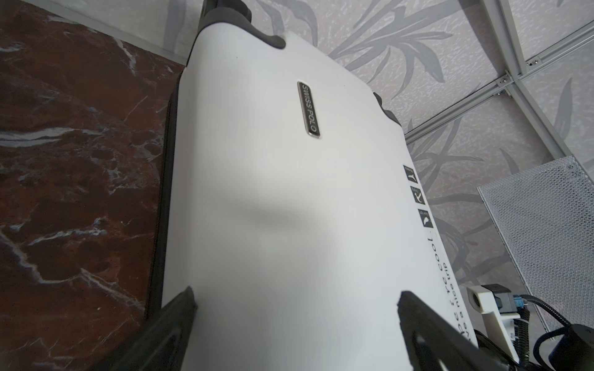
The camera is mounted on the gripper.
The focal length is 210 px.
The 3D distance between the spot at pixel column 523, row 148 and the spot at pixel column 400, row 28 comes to 497mm.
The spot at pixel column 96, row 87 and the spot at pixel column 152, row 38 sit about 150mm from each other.
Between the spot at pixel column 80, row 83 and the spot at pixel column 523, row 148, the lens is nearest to the spot at pixel column 80, row 83.
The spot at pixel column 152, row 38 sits 375mm from the camera.
